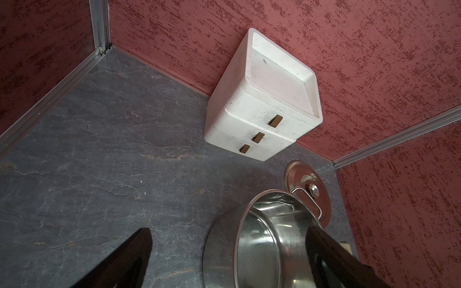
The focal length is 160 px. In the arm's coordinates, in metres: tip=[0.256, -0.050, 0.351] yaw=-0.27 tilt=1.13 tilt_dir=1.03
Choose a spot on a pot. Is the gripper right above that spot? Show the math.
Pot: at (255, 254)
Going straight down, the gripper lands at: (149, 251)
Error right in the image ≈ 0.277 m
Error up in the image ≈ -0.004 m
Image right, in the arm's axes = (cos(yaw), sin(yaw)) = (cos(-0.27), sin(-0.27)) = (0.964, -0.267)
Image up, in the arm's axes = (-sin(yaw), cos(yaw)) = (0.267, 0.964)
Move = error right × image right + error up × image up = 0.277 × (0.964, -0.267) + (-0.004) × (0.267, 0.964) = (0.266, -0.078) m
Target = tip + move = (0.256, -0.050) + (0.266, -0.078) = (0.522, -0.128) m
Length of the move = √(0.266² + (-0.078)²) = 0.277 m
Lined up (within 0.02 m)? 0.277 ≥ 0.02, so no
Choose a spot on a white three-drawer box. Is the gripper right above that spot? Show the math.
White three-drawer box: at (263, 109)
Going straight down, the gripper lands at: (149, 251)
Error right in the image ≈ 0.173 m
Error up in the image ≈ 0.286 m
Image right, in the arm's axes = (cos(yaw), sin(yaw)) = (cos(-0.27), sin(-0.27)) = (0.964, -0.267)
Image up, in the arm's axes = (-sin(yaw), cos(yaw)) = (0.267, 0.964)
Move = error right × image right + error up × image up = 0.173 × (0.964, -0.267) + 0.286 × (0.267, 0.964) = (0.243, 0.230) m
Target = tip + move = (0.256, -0.050) + (0.243, 0.230) = (0.499, 0.180) m
Length of the move = √(0.243² + 0.230²) = 0.335 m
Lined up (within 0.02 m)? 0.335 ≥ 0.02, so no
